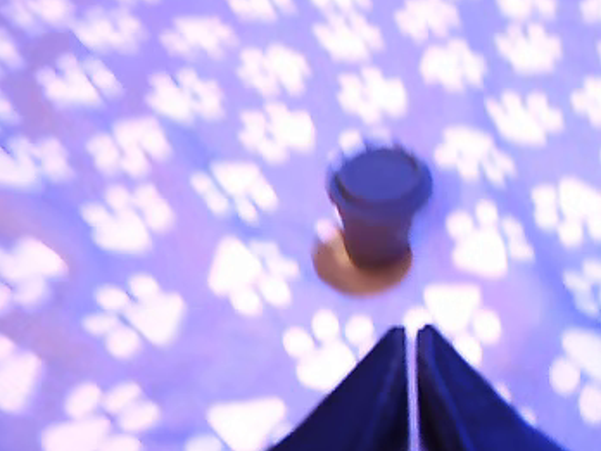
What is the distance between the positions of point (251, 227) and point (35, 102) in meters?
0.120

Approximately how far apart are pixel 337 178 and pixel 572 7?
0.671ft

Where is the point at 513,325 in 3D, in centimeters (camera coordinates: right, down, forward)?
(7.2, 3.4, 26.0)

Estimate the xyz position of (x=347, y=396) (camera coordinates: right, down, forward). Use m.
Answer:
(0.006, 0.022, 0.102)

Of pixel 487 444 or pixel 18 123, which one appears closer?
pixel 487 444

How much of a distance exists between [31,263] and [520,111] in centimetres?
20.7

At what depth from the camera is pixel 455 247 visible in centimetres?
28.3

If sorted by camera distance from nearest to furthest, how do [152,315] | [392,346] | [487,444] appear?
[487,444]
[392,346]
[152,315]

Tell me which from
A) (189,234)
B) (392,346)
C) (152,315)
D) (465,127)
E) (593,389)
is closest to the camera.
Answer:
(392,346)

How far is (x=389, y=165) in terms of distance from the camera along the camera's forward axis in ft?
0.858

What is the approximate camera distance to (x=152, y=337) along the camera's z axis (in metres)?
0.268

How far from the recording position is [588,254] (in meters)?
0.282

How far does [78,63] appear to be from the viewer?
14.41 inches

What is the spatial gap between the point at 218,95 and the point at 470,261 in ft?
0.459

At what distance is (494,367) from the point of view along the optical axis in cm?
25.2

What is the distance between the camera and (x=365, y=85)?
1.150 feet

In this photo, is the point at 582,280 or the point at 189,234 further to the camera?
the point at 189,234

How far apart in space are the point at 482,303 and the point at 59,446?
5.54 inches

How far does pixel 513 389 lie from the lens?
0.246m

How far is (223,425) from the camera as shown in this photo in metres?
0.246

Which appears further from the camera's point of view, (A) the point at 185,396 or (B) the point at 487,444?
(A) the point at 185,396

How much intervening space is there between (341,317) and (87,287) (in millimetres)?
89

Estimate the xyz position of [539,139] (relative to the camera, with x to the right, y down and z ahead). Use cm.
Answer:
(10.2, -3.7, 32.3)
